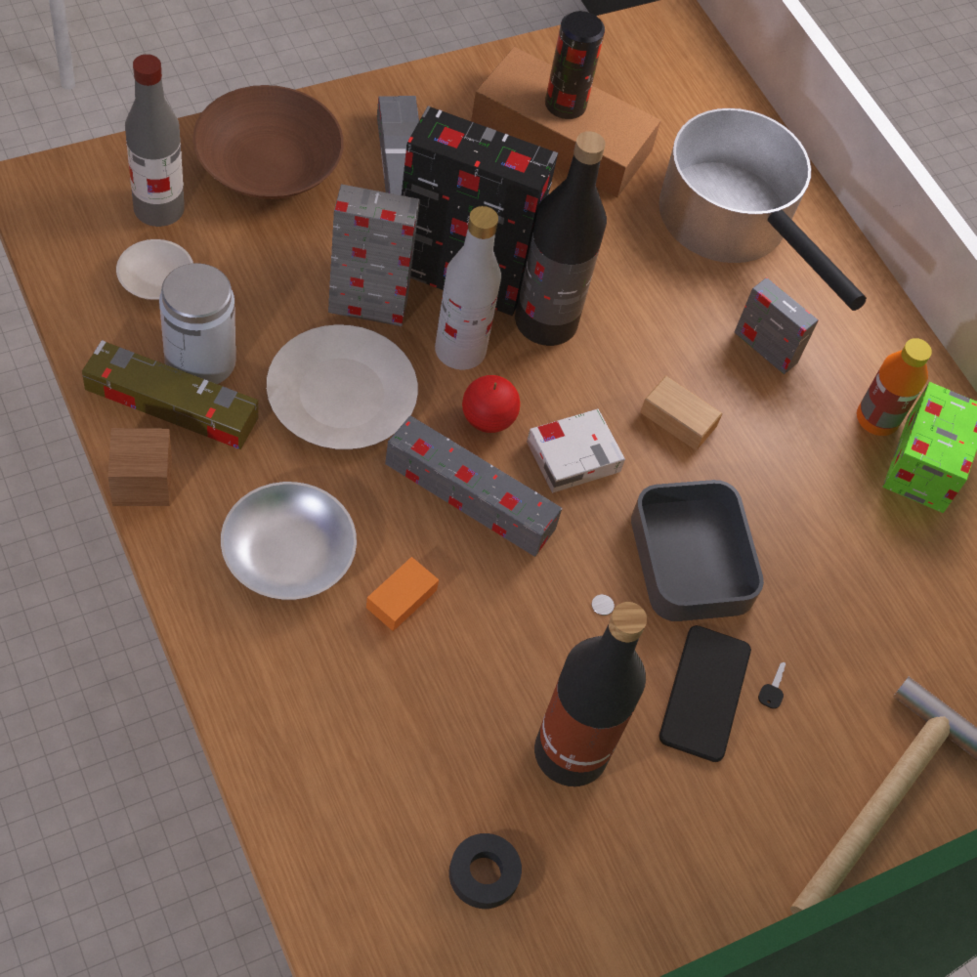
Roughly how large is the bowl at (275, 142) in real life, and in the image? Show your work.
Actual span ≈ 18.0 cm
Endpoints: (193, 142), (343, 142)
Apparent span = 343 - 193 = 150 px
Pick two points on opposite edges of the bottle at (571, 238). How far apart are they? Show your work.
Actual span ≈ 7.4 cm
Endpoints: (533, 230), (600, 245)
Apparent span = sqrt((600 - 533)^2 + (245 - 230)^2) = 69 px
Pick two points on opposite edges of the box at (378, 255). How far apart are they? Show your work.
Actual span ≈ 8.9 cm
Endpoints: (332, 250), (411, 260)
Apparent span = sqrt((411 - 332)^2 + (260 - 250)^2) = 80 px
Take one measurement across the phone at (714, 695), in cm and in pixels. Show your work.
Actual span ≈ 6.9 cm
Endpoints: (673, 684), (737, 702)
Apparent span = sqrt((737 - 673)^2 + (702 - 684)^2) = 66 px
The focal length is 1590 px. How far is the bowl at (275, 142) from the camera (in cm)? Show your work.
Distance from the camera = focal length * actual span / apparent span = 1590 * 18.0 / 150 = 190.8 cm
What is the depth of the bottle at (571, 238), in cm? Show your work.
Distance from the camera = focal length * actual span / apparent span = 1590 * 7.4 / 69 = 170.5 cm
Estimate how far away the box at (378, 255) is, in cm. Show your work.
Distance from the camera = focal length * actual span / apparent span = 1590 * 8.9 / 80 = 176.9 cm
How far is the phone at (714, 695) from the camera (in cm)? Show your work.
Distance from the camera = focal length * actual span / apparent span = 1590 * 6.9 / 66 = 166.2 cm
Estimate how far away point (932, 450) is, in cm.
176.7
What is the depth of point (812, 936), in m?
1.277
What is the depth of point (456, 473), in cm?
170.7
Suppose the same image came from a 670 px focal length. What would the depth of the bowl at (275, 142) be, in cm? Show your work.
Distance from the camera = focal length * actual span / apparent span = 670 * 18.0 / 150 = 80.4 cm
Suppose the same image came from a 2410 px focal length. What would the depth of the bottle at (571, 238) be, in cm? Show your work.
Distance from the camera = focal length * actual span / apparent span = 2410 * 7.4 / 69 = 258.5 cm
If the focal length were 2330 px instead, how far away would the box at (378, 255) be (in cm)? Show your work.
Distance from the camera = focal length * actual span / apparent span = 2330 * 8.9 / 80 = 259.2 cm
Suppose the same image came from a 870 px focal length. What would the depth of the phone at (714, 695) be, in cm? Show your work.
Distance from the camera = focal length * actual span / apparent span = 870 * 6.9 / 66 = 91.0 cm
